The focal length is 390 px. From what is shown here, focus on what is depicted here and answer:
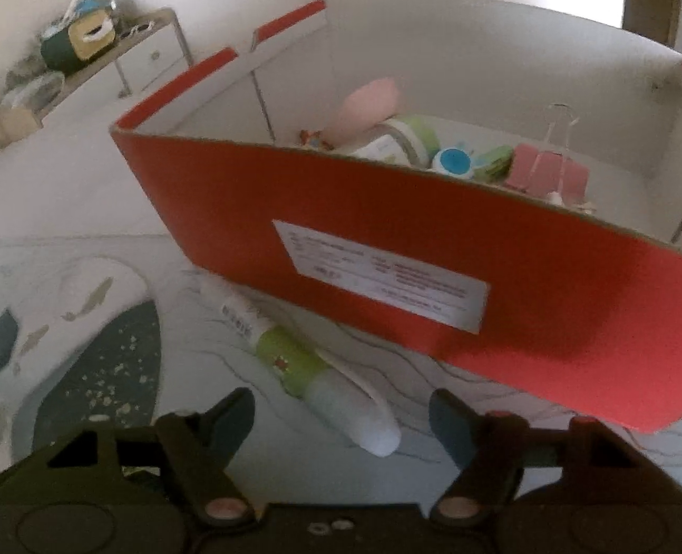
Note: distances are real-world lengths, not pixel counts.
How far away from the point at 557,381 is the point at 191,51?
1294mm

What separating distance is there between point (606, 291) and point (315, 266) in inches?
4.09

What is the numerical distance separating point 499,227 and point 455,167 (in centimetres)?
12.4

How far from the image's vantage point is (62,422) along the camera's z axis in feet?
0.582

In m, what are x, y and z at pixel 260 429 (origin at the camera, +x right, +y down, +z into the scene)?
(-0.036, 0.067, 0.162)

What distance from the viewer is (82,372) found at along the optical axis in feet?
0.649

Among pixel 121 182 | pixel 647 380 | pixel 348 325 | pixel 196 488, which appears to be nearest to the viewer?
pixel 196 488

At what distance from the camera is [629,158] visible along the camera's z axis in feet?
0.709

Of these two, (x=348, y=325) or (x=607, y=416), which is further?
(x=348, y=325)

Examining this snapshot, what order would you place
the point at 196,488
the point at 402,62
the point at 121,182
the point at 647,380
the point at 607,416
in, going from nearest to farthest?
the point at 196,488 < the point at 647,380 < the point at 607,416 < the point at 402,62 < the point at 121,182

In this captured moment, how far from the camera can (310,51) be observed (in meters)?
0.259

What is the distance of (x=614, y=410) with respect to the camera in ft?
0.405

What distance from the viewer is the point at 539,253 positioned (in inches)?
3.41

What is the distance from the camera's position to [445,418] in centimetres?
11.8

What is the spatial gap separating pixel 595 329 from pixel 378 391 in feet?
0.316

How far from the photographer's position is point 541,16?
0.607 feet

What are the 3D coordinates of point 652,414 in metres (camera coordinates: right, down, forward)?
(0.123, 0.052, 0.111)

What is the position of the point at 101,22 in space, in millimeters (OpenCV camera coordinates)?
(-647, -708, 751)

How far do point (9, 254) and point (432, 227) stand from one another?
0.435 metres

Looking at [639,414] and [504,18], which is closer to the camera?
[639,414]

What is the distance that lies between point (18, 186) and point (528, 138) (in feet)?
2.108

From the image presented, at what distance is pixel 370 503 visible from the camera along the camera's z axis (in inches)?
5.32
